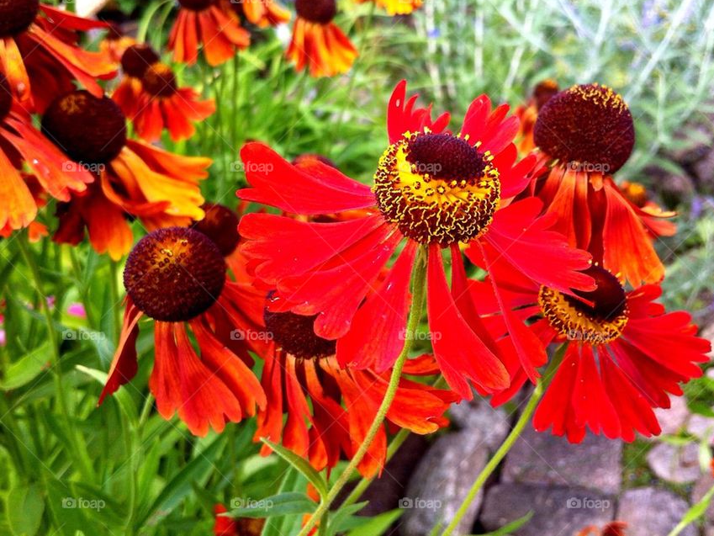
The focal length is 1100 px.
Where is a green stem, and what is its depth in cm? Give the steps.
Location: (56, 366)
Endpoints: (23, 235), (87, 480)
Size in pixels = √((87 − 23)² + (480 − 235)²) = 253 px
Actual size ≈ 5.3 cm
Distance from the camera = focal length × actual size / size in pixels = 1100 × 5.3 / 253 = 23.0 cm
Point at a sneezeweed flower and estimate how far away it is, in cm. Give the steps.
Location: (410, 218)
Endpoints: (244, 243), (584, 253)
Size in pixels = √((584 − 244)² + (253 − 243)²) = 340 px
Actual size ≈ 5.8 cm
Distance from the camera = focal length × actual size / size in pixels = 1100 × 5.8 / 340 = 18.8 cm
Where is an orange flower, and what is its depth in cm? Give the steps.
Location: (211, 318)
Endpoints: (161, 229), (216, 431)
Size in pixels = √((216 − 161)² + (431 − 229)²) = 209 px
Actual size ≈ 4.0 cm
Distance from the camera = focal length × actual size / size in pixels = 1100 × 4.0 / 209 = 21.1 cm
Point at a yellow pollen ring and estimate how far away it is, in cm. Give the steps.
Location: (579, 321)
Endpoints: (538, 300), (619, 336)
Size in pixels = √((619 − 538)² + (336 − 300)²) = 89 px
Actual size ≈ 1.8 cm
Distance from the camera = focal length × actual size / size in pixels = 1100 × 1.8 / 89 = 22.2 cm
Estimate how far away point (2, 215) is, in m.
0.219
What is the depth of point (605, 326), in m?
0.218
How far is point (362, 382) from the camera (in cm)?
21.4
